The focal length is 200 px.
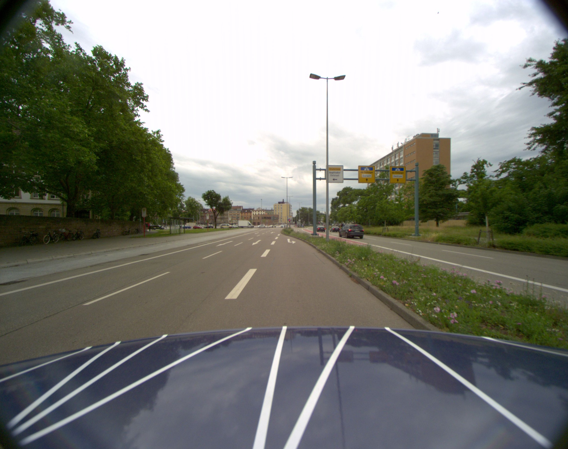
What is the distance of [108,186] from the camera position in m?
24.5

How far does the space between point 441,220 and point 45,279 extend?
4192cm

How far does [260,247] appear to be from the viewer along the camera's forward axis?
51.1ft

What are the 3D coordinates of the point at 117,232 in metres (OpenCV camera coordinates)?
(-23.37, 0.75, 27.73)

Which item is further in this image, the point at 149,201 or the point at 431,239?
the point at 149,201

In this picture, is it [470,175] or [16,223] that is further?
[470,175]

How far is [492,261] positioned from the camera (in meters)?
8.92

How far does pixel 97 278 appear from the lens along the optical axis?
7.25 metres

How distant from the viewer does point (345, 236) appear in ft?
75.2

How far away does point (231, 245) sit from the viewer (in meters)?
17.0

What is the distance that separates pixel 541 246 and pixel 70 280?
20561mm

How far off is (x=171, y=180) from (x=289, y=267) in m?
32.1

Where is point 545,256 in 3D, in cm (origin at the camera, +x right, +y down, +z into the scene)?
(1262, 142, 967)

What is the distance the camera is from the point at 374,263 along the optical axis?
6.96m

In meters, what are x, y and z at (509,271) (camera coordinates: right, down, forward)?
(7.90, 1.58, 7.02)

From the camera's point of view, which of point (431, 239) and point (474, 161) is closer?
point (431, 239)

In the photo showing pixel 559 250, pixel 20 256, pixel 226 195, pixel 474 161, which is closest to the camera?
pixel 559 250

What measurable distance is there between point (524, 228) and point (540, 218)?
128cm

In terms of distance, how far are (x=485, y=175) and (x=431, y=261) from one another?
3386 cm

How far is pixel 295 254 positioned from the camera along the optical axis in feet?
37.3

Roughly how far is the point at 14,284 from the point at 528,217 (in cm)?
3362

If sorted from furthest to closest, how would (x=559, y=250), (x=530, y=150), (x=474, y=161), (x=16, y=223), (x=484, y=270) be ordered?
(x=474, y=161) > (x=530, y=150) > (x=16, y=223) > (x=559, y=250) > (x=484, y=270)

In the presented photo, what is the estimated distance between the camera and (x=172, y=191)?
26.6 metres
